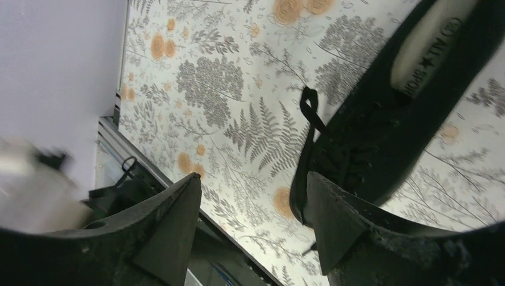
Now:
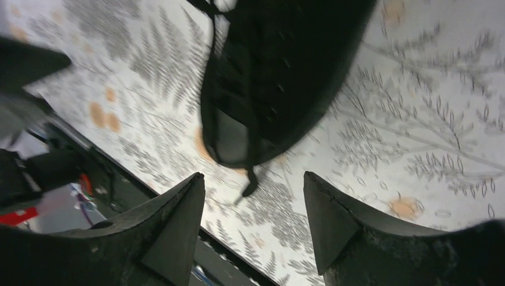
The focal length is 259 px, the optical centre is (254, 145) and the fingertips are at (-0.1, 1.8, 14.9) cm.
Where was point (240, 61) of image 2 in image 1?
[333, 155]
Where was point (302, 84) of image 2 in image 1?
[380, 179]
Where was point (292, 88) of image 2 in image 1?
[372, 180]
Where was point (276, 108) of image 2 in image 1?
[357, 192]
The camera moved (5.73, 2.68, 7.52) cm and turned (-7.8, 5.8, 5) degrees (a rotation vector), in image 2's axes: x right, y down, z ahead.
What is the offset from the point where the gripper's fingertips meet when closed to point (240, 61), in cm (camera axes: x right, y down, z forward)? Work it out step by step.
In image 1: (333, 155)
Lens distortion: small
With the camera's turn undone = (333, 155) rotated by (7.8, -5.8, -5) degrees = (304, 114)
Shift in x = 304 − 240 = 64 px
Pixels from centre = 304 − 254 = 50 px
Depth = (focal length × move right − pixels from centre × move ahead) / shift = (259 × 5.73 − 50 × 7.52) / 64 = (1484.07 − 376) / 64 = 1108.07 / 64 = 17.3 cm
Right of the camera = (x − centre x) × depth / focal length = (240 − 254) × 17.3 / 259 = -0.9 cm
Down from the camera = (y − centre y) × depth / focal length = (61 − 145) × 17.3 / 259 = -5.6 cm
Offset = (right, down, depth) − fingertips = (-0.9, -5.6, 17.3) − (-0.1, 1.8, 14.9) = (-0.8, -7.4, 2.4) cm
Would the fingertips close on that exact spot? no
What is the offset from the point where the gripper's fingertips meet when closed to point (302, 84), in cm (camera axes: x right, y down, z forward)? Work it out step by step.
In image 1: (380, 179)
Lens distortion: small
With the camera's turn undone = (380, 179) rotated by (7.8, -5.8, -5) degrees = (349, 133)
Shift in y = 133 − 84 = 49 px
Pixels from centre = 133 − 145 = -12 px
Depth = (focal length × move down − pixels from centre × move ahead) / shift = (259 × 2.68 − (-12) × 7.52) / 49 = (694.12 − (-90.24)) / 49 = 784.36 / 49 = 16.0 cm
Right of the camera = (x − centre x) × depth / focal length = (302 − 254) × 16.0 / 259 = 3.0 cm
Down from the camera = (y − centre y) × depth / focal length = (84 − 145) × 16.0 / 259 = -3.8 cm
Offset = (right, down, depth) − fingertips = (3.0, -3.8, 16.0) − (-0.1, 1.8, 14.9) = (3.1, -5.6, 1.1) cm
Would the fingertips close on that exact spot? no
